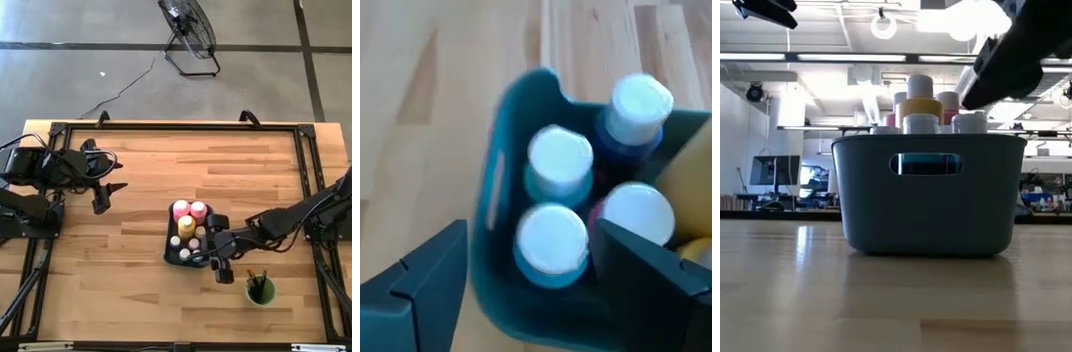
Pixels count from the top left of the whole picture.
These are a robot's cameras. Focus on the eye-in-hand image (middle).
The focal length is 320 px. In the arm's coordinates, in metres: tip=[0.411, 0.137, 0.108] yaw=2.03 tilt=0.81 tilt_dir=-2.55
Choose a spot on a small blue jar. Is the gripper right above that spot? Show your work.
Small blue jar: at (553, 242)
Going straight down, the gripper lands at: (538, 242)
Error right in the image ≈ 0.006 m
Error up in the image ≈ -0.001 m
Image right, in the arm's axes = (cos(yaw), sin(yaw)) = (cos(2.03), sin(2.03)) = (-0.443, 0.896)
Image up, in the arm's axes = (-sin(yaw), cos(yaw)) = (-0.896, -0.443)
Move = error right × image right + error up × image up = 0.006 × (-0.443, 0.896) + (-0.001) × (-0.896, -0.443) = (-0.002, 0.006) m
Target = tip + move = (0.411, 0.137) + (-0.002, 0.006) = (0.409, 0.143) m
Length of the move = √((-0.002)² + 0.006²) = 0.006 m
Lined up (within 0.02 m)? 0.006 < 0.02, so yes
